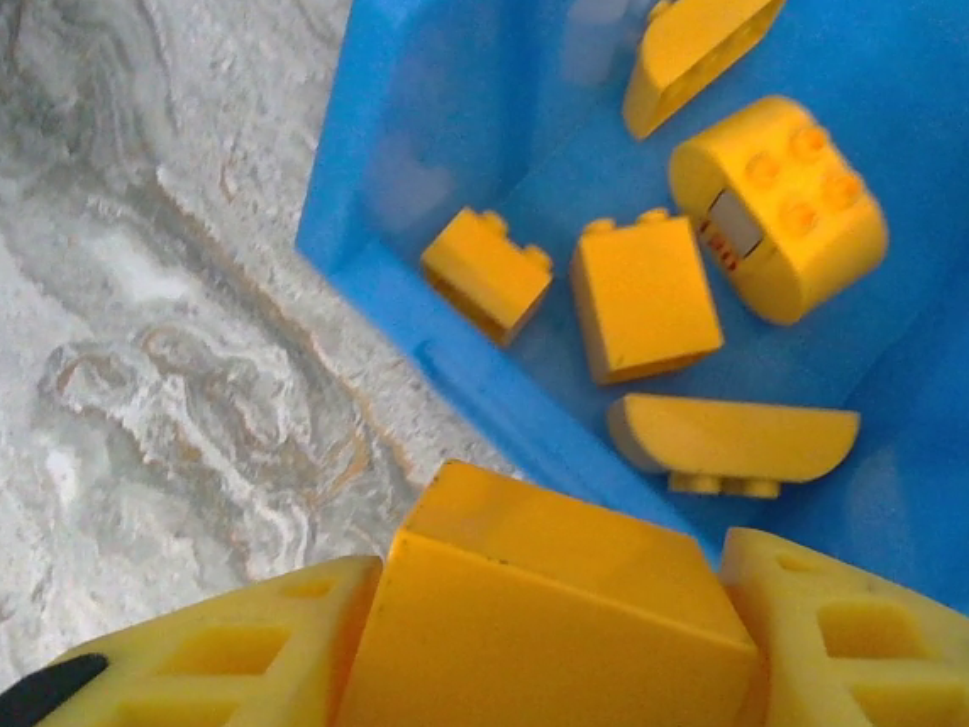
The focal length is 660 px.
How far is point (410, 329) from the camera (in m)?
0.154
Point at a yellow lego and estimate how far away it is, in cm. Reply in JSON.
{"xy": [790, 222], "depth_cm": 17.9}
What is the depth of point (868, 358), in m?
0.213
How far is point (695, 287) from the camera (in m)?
0.181
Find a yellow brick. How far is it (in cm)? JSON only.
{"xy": [537, 612], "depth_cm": 6.6}
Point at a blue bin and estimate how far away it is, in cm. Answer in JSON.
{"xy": [922, 33], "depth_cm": 24.1}
